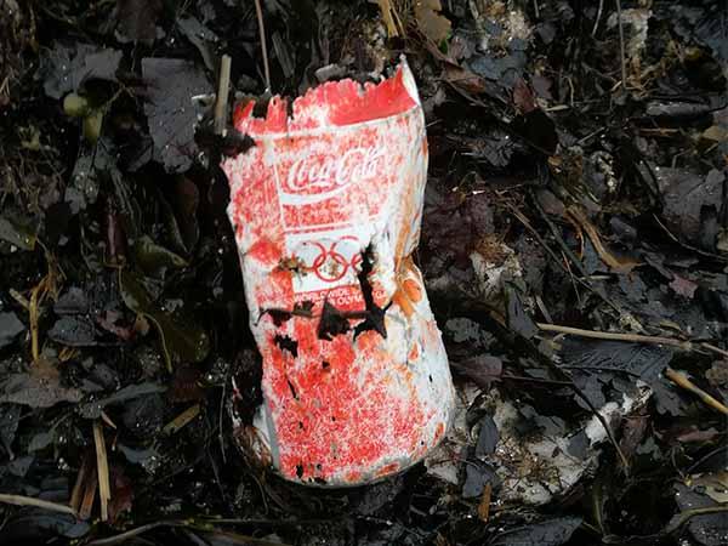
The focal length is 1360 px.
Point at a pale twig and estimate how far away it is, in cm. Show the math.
Pixel: (615, 336)
Edge pixels: (536, 325), (692, 345)
Apparent span = √((692 − 536)² + (345 − 325)²) = 157 px
Actual span ≈ 4.9 cm
Distance = focal length × actual span / apparent span = 1360 × 4.9 / 157 = 42.4 cm
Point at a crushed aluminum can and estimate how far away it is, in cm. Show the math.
Pixel: (340, 283)
Edge pixels: (329, 83), (351, 483)
Apparent span = √((351 − 329)² + (483 − 83)²) = 401 px
Actual span ≈ 10.5 cm
Distance = focal length × actual span / apparent span = 1360 × 10.5 / 401 = 35.6 cm
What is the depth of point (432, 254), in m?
0.41
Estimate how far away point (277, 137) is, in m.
0.34
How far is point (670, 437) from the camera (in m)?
0.42
